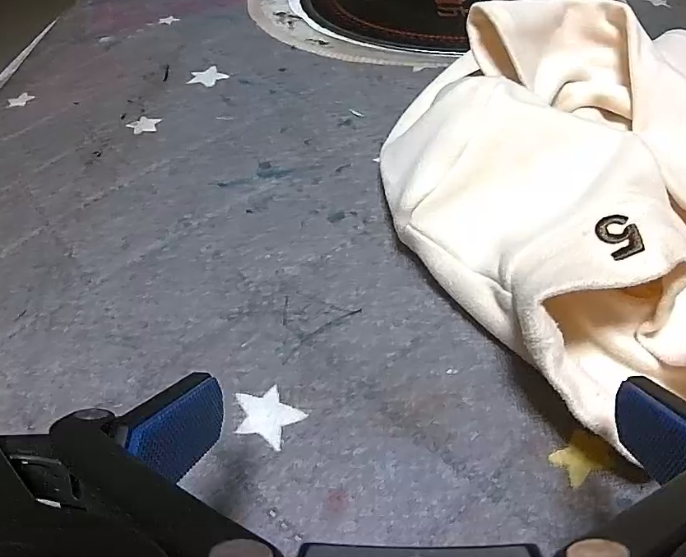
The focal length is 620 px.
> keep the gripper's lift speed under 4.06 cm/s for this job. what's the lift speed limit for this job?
4.06 cm/s
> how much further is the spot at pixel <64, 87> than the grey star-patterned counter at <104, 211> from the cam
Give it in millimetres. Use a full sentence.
Taking the grey star-patterned counter at <104, 211> as the reference, the spot at pixel <64, 87> is farther away by 95 mm.
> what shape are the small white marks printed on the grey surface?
they're five-pointed stars.
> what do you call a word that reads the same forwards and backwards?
it's called a palindrome.
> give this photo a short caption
gripper reaching toward a cream garment
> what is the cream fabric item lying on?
it's lying on a grey surface with stars on it.
